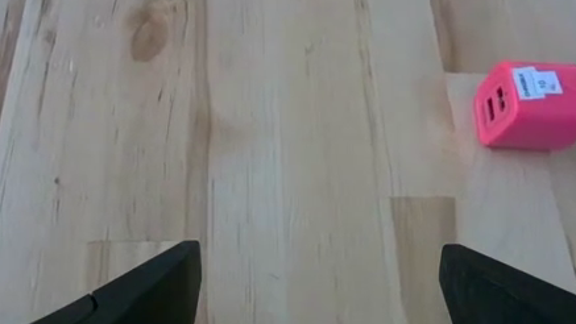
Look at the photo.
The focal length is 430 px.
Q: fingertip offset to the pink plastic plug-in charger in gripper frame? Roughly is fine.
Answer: Roughly 100 mm right, 29 mm up and 91 mm forward.
